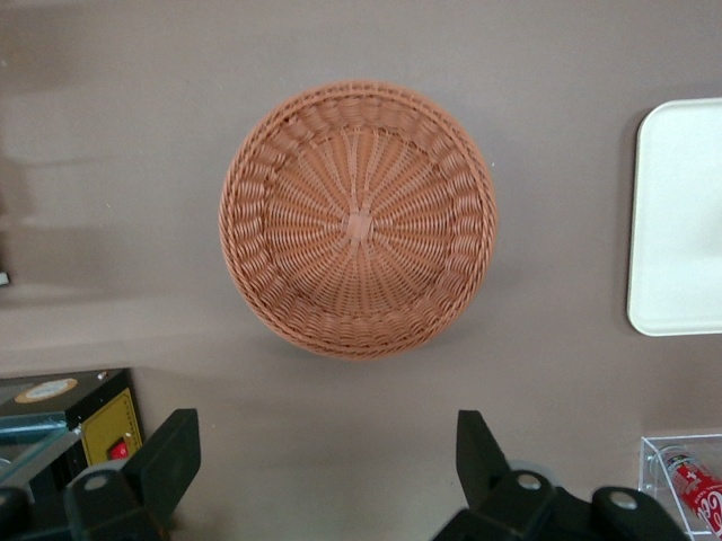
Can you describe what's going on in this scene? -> A round wicker basket sits on a plain grey surface, with part of a rounded-corner tray to its right. A black and yellow device is at the lower left, and a clear container holding a red can or bottle with white lettering is at the lower right. Two black gripper fingers reach in from the bottom edge.
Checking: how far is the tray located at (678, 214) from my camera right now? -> Looks like 0.495 metres.
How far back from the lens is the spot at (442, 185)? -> The spot at (442, 185) sits about 0.494 metres away.
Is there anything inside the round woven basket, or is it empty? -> The round woven basket is empty.
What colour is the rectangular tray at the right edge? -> The rectangular tray is white.
